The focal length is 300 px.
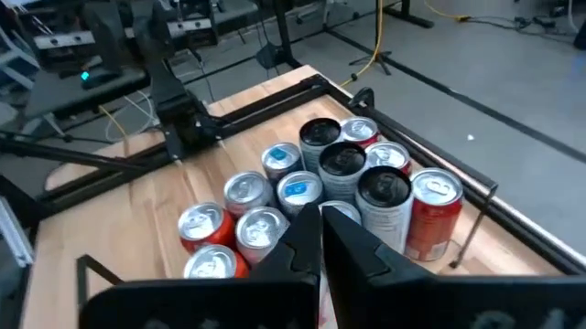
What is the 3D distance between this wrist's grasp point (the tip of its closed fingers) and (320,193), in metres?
0.223

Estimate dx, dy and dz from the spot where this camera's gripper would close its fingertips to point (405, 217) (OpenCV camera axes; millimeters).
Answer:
(98, 36, 193)

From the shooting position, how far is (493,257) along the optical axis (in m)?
0.425

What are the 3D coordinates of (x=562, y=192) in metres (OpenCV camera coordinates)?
(1.272, 0.133, 1.416)

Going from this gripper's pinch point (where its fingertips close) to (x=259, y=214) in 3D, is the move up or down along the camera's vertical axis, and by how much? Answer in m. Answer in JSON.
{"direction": "down", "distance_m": 0.038}

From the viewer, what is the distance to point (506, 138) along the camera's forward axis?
5.637ft

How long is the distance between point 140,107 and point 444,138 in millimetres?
2355

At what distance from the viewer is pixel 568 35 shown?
238.8cm

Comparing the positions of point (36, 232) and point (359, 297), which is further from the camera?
point (36, 232)

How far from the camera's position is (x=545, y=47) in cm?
232.4

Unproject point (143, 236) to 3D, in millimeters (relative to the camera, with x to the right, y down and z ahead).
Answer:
(-294, 136, 560)

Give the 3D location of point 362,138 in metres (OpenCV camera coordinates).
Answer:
(0.087, -0.036, 0.403)

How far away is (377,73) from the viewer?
2.451 meters

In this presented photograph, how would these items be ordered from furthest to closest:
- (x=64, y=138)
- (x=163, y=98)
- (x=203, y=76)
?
(x=203, y=76) → (x=64, y=138) → (x=163, y=98)

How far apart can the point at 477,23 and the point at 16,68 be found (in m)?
3.865

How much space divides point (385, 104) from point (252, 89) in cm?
148.0

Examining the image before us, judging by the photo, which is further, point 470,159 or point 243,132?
point 470,159

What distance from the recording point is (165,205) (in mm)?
609

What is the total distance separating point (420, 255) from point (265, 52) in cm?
287.8

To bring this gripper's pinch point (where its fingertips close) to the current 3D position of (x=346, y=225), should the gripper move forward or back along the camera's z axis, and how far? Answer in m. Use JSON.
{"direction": "back", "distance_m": 0.024}

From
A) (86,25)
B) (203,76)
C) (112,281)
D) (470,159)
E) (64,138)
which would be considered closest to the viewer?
(86,25)

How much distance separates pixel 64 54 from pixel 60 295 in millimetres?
423

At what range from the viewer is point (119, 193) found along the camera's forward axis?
0.656m

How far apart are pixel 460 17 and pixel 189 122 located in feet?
10.613

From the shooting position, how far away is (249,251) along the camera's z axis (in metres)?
0.311

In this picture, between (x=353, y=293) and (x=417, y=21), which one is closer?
(x=353, y=293)

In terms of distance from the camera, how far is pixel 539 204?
4.573 ft
